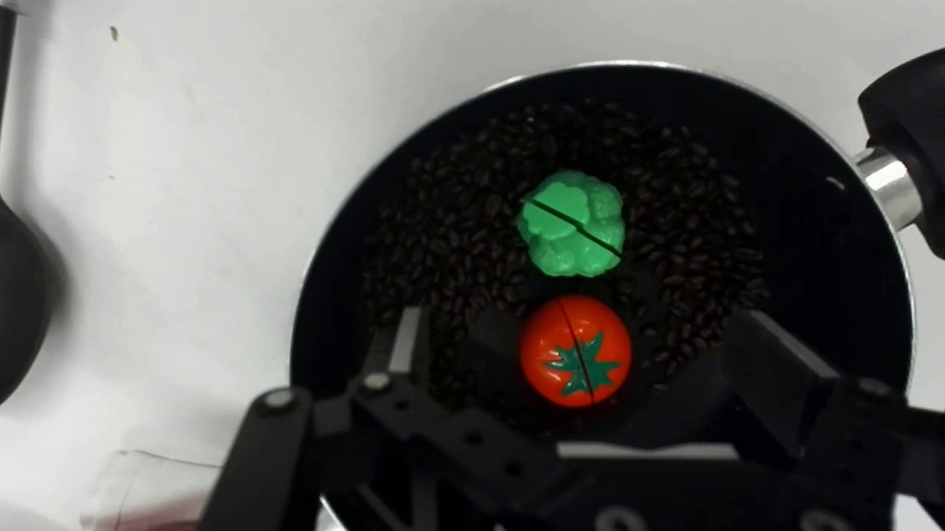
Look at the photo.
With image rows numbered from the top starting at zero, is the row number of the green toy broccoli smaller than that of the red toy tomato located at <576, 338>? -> yes
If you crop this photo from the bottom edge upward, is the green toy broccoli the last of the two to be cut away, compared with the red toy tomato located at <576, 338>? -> yes
